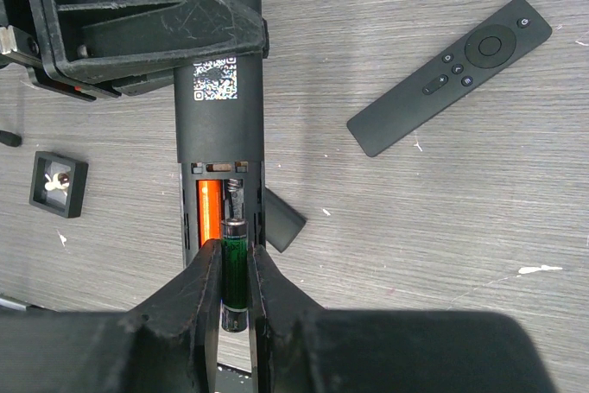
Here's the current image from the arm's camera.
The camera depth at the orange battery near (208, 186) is 16.7 cm.
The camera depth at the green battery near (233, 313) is 13.8 cm.
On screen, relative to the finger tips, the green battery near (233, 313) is lower.
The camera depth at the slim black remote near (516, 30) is 27.0 cm.
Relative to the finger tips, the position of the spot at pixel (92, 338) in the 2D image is lower.
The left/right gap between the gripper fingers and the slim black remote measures 20.3 cm to the right.
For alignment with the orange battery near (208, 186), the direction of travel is left.
